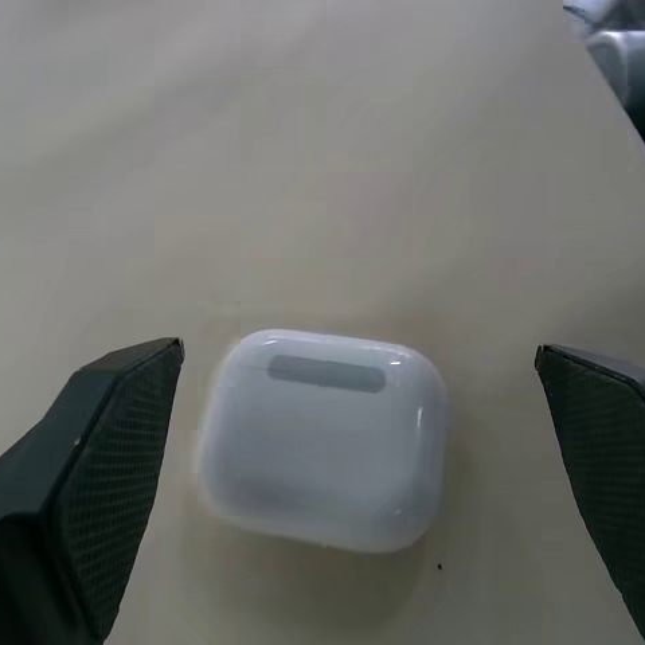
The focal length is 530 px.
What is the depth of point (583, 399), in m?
0.085
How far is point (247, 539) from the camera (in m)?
0.109
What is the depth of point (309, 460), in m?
0.113
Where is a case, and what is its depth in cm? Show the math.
Location: (325, 436)
Edge pixels: (202, 422), (444, 457)
Apparent size = sqrt((444 - 202)**2 + (457 - 422)**2) = 245 px
Real size ~ 5.7 cm
Depth = focal length * real size / apparent size = 530 * 5.7 / 245 = 12.3 cm
